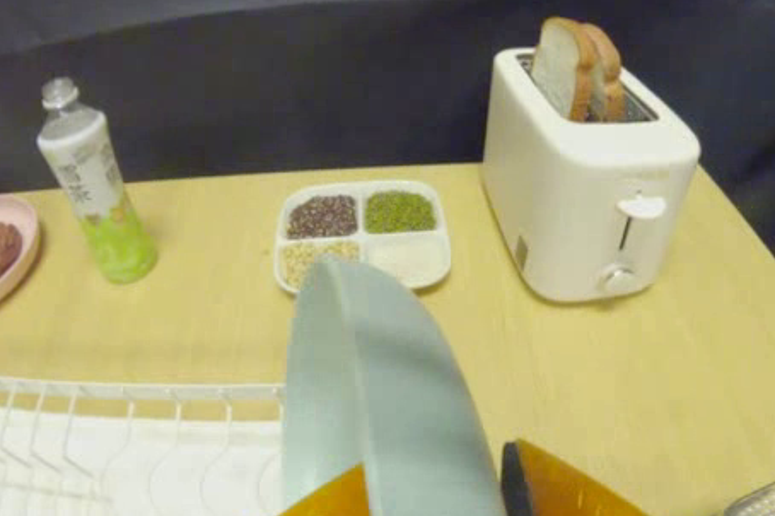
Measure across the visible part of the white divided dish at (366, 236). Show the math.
True span ≈ 16.7 cm
Edges: (276, 239), (448, 233)
Span in pixels = √((448 − 276)² + (239 − 233)²) = 172 px
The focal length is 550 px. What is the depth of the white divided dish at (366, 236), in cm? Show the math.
Depth = focal length × true span ÷ span in pixels = 550 × 16.7 ÷ 172 = 53.4 cm
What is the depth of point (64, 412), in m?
0.32
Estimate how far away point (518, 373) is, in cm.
41.5
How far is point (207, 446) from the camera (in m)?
0.33
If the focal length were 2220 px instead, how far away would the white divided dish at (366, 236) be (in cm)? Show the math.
Depth = focal length × true span ÷ span in pixels = 2220 × 16.7 ÷ 172 = 215.5 cm
